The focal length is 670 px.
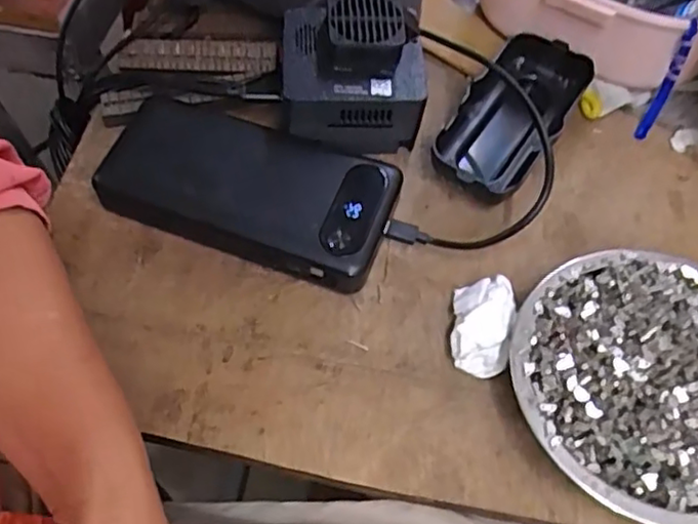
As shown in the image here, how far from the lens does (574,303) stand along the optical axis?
315mm

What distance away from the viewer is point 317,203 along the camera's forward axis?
0.331 m

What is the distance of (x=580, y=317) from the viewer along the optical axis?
12.25 inches

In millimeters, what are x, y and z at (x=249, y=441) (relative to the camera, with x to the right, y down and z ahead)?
(-46, 82, 301)

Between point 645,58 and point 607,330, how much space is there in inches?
6.74

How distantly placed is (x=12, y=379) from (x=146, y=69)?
8.46 inches

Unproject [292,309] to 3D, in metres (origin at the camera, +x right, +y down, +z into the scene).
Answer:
(-0.030, 0.024, 0.335)

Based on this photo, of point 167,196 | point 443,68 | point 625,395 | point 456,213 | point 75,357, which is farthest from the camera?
point 443,68

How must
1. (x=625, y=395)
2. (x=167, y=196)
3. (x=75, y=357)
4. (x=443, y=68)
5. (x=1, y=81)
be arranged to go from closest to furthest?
(x=75, y=357)
(x=625, y=395)
(x=167, y=196)
(x=443, y=68)
(x=1, y=81)

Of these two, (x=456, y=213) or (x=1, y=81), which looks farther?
(x=1, y=81)

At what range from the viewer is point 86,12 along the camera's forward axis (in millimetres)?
495

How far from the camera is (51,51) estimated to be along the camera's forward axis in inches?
19.78

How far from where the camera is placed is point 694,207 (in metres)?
0.380

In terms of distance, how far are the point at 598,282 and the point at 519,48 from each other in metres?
0.153

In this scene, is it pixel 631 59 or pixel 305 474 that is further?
pixel 631 59

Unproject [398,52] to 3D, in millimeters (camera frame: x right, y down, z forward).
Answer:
(24, -109, 353)

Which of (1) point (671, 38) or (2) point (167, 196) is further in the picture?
(1) point (671, 38)

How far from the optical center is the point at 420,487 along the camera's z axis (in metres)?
0.297

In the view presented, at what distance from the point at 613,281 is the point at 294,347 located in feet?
0.490

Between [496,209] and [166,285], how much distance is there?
7.07 inches

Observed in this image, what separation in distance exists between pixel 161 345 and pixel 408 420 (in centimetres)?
12.4

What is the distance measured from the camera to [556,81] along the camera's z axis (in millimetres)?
405

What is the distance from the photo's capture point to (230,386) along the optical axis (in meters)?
0.312
